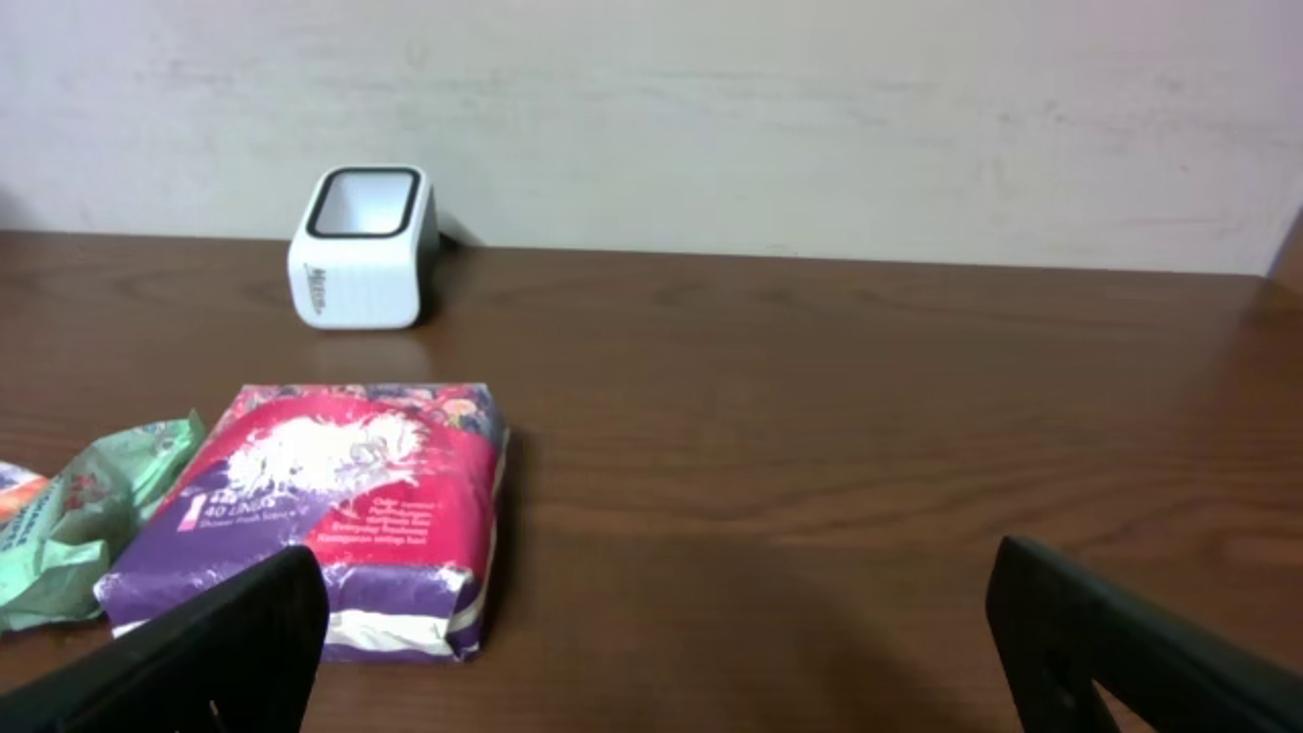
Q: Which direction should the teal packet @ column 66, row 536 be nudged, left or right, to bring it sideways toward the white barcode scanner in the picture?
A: right
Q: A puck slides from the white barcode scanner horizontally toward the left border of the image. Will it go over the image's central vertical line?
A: no
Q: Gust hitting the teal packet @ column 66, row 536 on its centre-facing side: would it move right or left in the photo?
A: left
